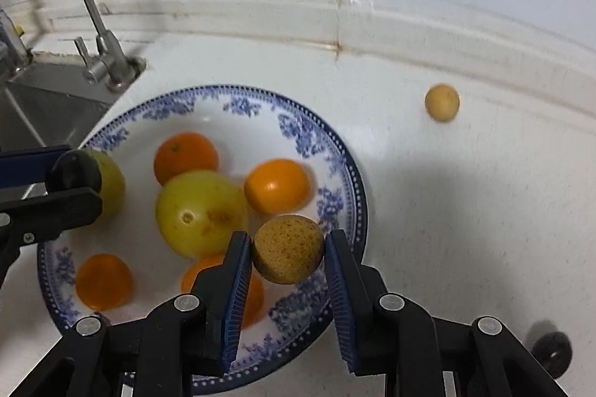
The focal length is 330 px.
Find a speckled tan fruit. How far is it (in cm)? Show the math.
Position in the image: (287, 245)
Opposite edges: (287, 215), (287, 284)
Apparent size = 284 - 215 = 69 px
Real size ≈ 2.5 cm
Distance from the camera = focal length × real size / apparent size = 330 × 2.5 / 69 = 12.0 cm
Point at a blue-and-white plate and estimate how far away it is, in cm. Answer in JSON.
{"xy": [254, 126], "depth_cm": 23.5}
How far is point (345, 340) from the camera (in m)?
0.07
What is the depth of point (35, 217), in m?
0.10
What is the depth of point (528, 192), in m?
0.19
